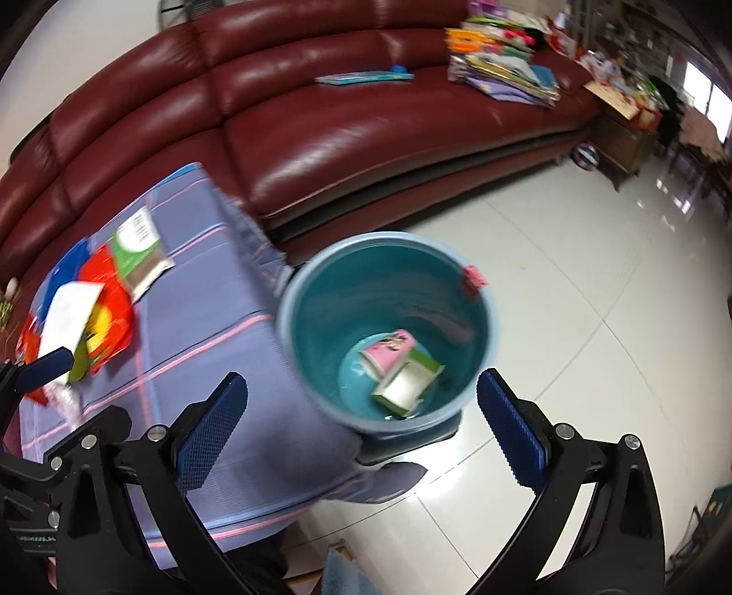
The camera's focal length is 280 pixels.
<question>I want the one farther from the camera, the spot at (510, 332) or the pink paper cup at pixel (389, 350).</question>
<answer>spot at (510, 332)</answer>
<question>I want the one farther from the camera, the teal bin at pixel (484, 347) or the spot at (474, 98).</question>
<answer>spot at (474, 98)</answer>
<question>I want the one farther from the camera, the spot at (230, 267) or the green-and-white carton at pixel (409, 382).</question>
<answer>green-and-white carton at pixel (409, 382)</answer>
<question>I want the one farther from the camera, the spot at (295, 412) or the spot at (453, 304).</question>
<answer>spot at (453, 304)</answer>
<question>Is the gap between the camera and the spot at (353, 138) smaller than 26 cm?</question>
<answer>nope</answer>
